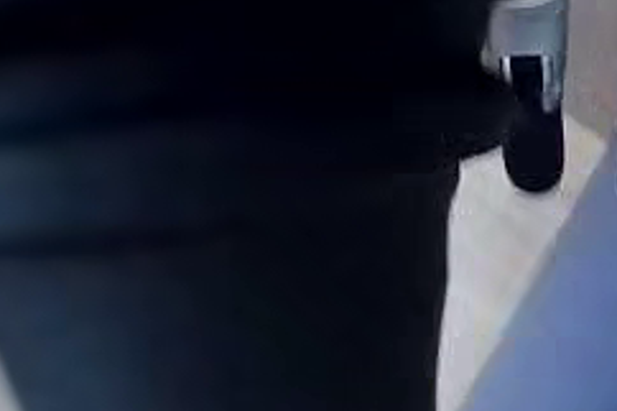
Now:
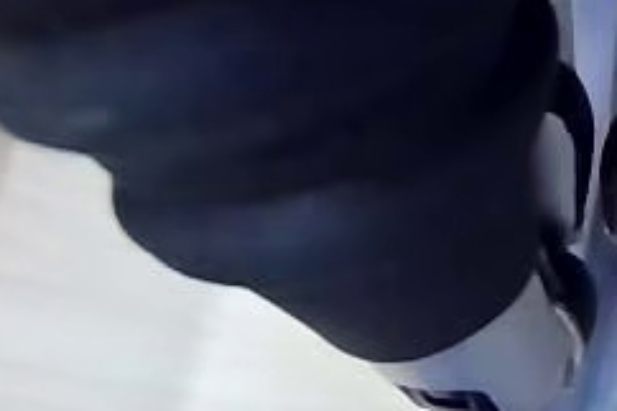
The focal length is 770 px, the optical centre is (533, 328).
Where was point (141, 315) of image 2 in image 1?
hidden
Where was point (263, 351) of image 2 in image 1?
hidden
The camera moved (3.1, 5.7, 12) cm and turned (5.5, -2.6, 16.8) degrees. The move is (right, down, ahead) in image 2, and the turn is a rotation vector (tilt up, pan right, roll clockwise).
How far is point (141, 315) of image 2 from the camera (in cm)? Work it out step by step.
Same point in image 1: hidden, so can't triangulate
Depth ≈ 30.3 cm
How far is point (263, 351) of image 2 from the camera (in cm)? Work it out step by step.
Same point in image 1: hidden, so can't triangulate
Depth ≈ 31.4 cm
